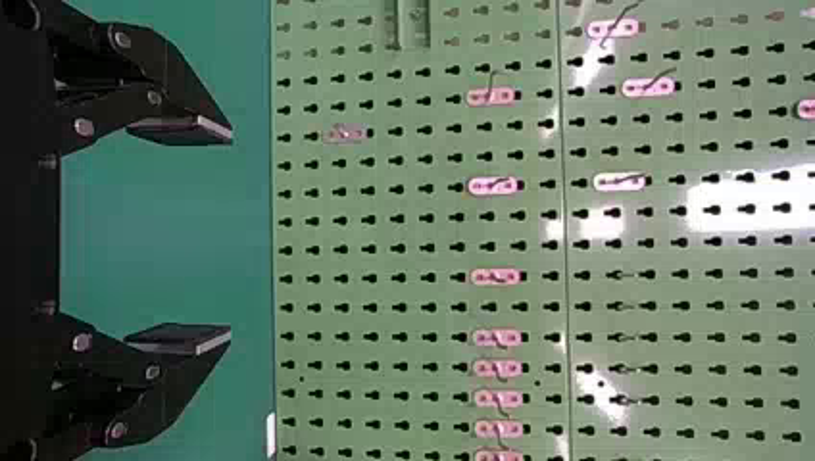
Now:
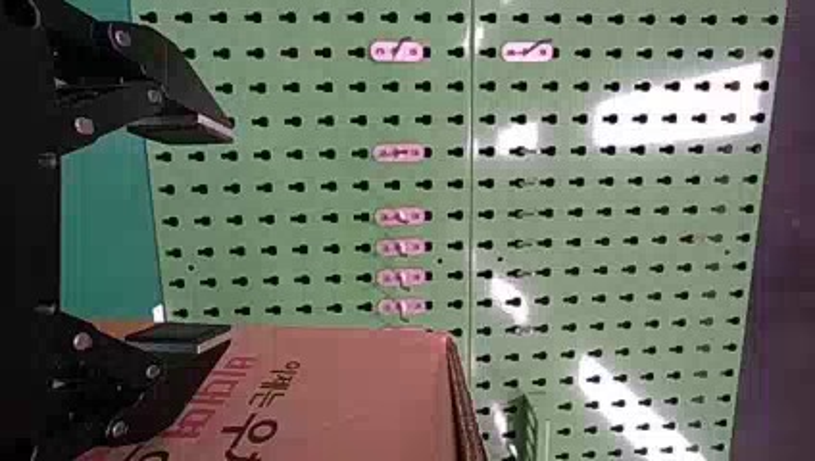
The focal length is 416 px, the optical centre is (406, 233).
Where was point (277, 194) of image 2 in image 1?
[381, 316]
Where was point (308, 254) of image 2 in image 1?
[407, 373]
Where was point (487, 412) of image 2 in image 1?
out of view
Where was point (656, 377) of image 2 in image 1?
out of view
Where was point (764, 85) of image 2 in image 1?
out of view
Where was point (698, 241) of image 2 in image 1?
out of view
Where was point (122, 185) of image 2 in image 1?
[248, 303]
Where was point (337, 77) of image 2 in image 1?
[440, 211]
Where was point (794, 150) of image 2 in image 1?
out of view
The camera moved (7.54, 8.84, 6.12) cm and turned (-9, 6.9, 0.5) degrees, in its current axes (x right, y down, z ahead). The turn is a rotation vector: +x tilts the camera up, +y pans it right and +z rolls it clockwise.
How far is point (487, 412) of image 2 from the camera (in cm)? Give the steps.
Same point in image 1: out of view, so can't triangulate
Depth by eye ≈ 73.2 cm
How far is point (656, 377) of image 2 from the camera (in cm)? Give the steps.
Same point in image 1: out of view, so can't triangulate
Depth by eye ≈ 73.0 cm
